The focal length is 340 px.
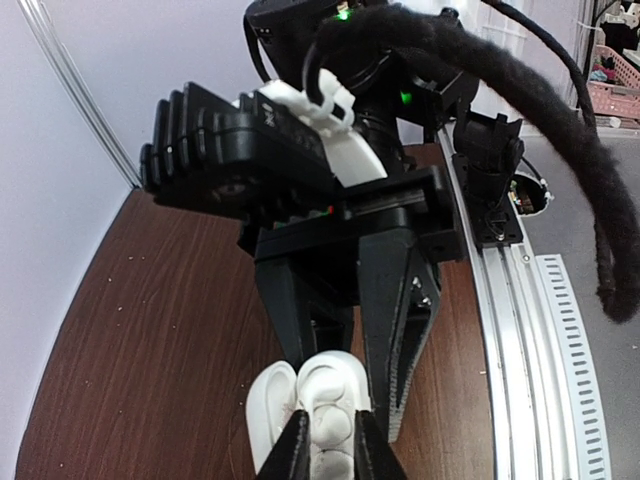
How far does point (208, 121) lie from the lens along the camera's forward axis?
65 mm

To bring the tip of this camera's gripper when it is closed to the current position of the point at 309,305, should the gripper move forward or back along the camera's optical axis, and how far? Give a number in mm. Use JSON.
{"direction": "forward", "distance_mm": 49}

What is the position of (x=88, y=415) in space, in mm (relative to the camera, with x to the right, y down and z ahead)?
(-355, 244, 369)

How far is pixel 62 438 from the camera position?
0.35m

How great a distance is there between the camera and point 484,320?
35.4 centimetres

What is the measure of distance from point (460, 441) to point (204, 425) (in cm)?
28.5

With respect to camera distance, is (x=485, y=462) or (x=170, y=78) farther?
(x=170, y=78)

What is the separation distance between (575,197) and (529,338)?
0.26 meters

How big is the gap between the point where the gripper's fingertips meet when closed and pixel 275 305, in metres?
0.06

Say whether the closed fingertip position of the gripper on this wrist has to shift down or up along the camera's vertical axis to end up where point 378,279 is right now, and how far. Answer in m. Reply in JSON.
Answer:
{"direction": "up", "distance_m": 0.043}

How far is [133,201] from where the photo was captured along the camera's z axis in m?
0.68

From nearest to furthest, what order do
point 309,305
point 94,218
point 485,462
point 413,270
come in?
point 413,270 → point 309,305 → point 485,462 → point 94,218

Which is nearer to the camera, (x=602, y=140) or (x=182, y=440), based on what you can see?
(x=182, y=440)

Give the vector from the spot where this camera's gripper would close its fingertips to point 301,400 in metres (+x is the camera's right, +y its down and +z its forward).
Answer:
(-0.010, -0.003, 0.012)

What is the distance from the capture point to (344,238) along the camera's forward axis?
0.13 metres

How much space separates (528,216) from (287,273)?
0.42 m

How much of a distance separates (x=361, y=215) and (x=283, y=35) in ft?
0.30

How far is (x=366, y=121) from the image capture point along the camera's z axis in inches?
6.46

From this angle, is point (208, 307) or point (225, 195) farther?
point (208, 307)

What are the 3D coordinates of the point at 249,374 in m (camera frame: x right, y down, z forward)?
(-0.094, 0.148, 0.375)

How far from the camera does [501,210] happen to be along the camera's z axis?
42.9 cm

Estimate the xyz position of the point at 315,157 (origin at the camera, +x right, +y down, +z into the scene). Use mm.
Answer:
(-4, -26, 93)

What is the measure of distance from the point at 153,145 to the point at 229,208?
29 millimetres

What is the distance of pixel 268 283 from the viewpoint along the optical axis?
0.14m

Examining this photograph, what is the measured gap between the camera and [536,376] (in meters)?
0.30

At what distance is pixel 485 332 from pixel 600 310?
16.0 centimetres

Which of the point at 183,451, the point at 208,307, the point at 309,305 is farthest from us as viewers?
the point at 208,307
